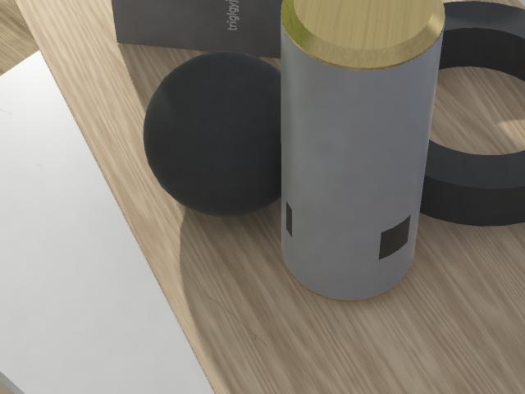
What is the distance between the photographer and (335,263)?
463 mm

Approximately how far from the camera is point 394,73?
0.388m

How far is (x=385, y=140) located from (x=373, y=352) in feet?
0.320

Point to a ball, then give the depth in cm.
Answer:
(217, 134), 46.5 cm

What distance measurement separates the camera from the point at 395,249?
18.29 inches

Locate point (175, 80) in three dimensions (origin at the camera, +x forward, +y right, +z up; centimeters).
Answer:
(48.0, -3.4, 4.5)

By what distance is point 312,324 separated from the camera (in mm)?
480

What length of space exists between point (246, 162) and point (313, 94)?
7.4 centimetres

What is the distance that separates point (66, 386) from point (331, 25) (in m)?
0.174

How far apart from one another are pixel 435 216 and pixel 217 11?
0.137 metres

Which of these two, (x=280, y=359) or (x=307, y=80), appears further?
(x=280, y=359)

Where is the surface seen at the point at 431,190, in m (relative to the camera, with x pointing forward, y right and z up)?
(0.500, 0.068, 0.003)

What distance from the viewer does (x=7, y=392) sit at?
47.3 cm

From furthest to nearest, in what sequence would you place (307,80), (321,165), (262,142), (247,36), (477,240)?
(247,36), (477,240), (262,142), (321,165), (307,80)

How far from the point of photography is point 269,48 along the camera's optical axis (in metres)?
0.569

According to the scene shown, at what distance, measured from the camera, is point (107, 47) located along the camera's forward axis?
1.905ft

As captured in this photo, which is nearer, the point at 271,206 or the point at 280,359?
the point at 280,359

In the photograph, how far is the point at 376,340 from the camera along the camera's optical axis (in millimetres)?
475
